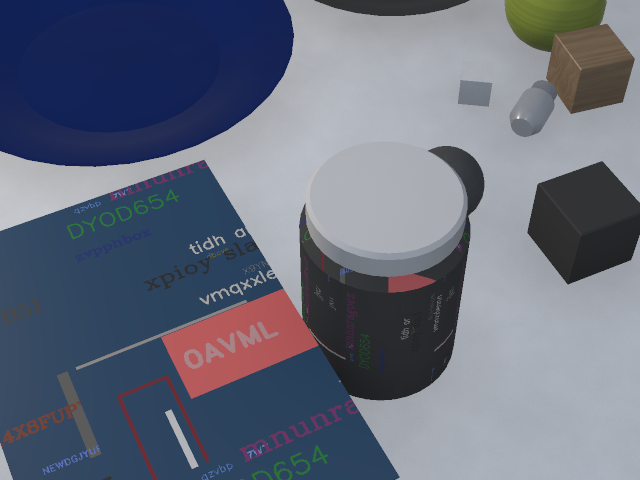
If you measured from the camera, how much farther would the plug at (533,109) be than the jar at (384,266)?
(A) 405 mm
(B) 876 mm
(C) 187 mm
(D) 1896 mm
(C)
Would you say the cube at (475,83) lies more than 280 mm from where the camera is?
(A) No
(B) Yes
(B)
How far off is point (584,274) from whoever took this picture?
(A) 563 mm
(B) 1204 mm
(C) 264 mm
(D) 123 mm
(A)
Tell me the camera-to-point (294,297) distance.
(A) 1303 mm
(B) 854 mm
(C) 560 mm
(C)
